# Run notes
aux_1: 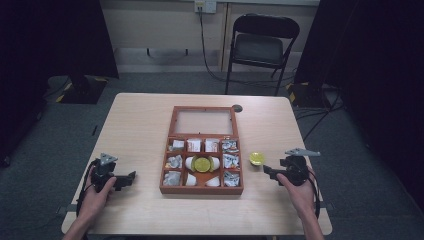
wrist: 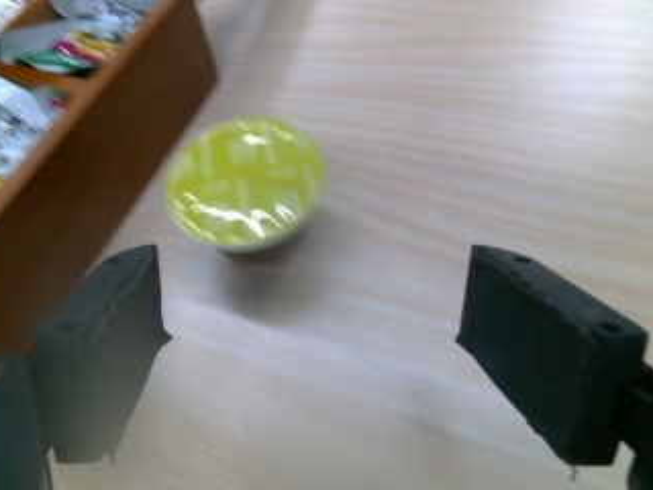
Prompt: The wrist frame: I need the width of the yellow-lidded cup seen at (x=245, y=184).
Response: I'd estimate 0.053 meters.

